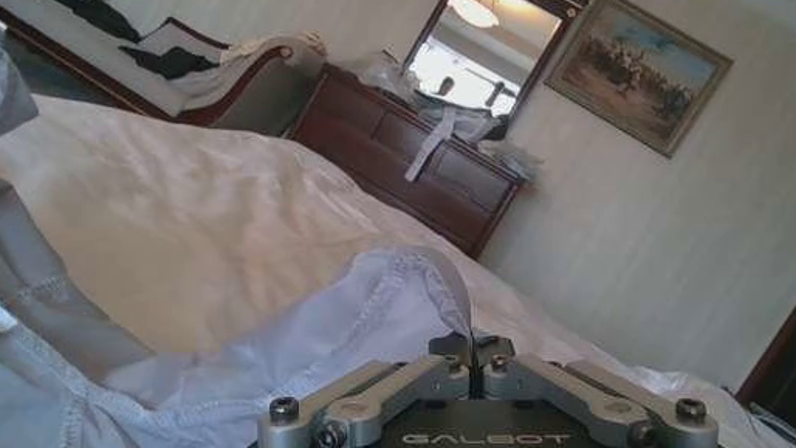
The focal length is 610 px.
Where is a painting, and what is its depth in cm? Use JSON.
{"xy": [631, 67], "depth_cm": 333.2}
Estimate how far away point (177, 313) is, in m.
0.47
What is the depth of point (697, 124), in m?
3.30
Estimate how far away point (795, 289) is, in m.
3.23
